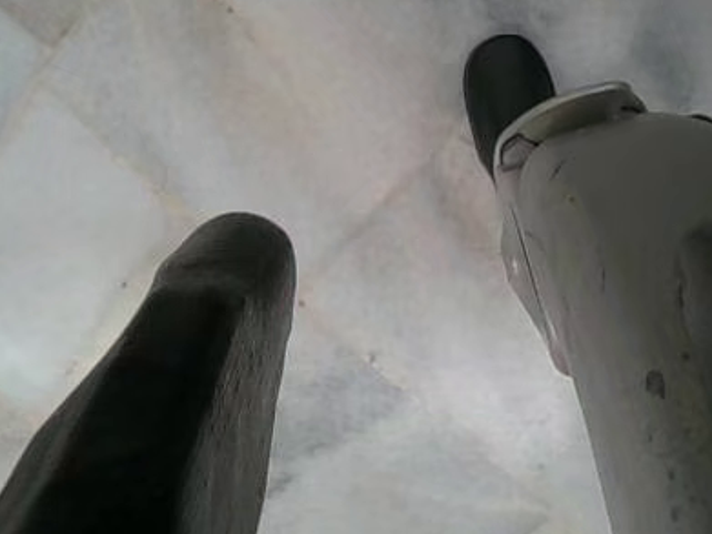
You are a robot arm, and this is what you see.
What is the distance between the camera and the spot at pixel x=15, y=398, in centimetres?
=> Approximately 68 cm.
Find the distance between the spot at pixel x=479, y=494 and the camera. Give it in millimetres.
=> 663 mm or so.
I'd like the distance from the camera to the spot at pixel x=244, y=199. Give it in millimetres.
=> Looks like 602 mm.
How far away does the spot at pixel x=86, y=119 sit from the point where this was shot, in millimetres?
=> Depth: 596 mm.
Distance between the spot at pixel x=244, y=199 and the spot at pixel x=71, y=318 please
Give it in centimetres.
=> ~18 cm
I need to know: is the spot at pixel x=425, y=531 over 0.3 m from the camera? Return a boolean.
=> True
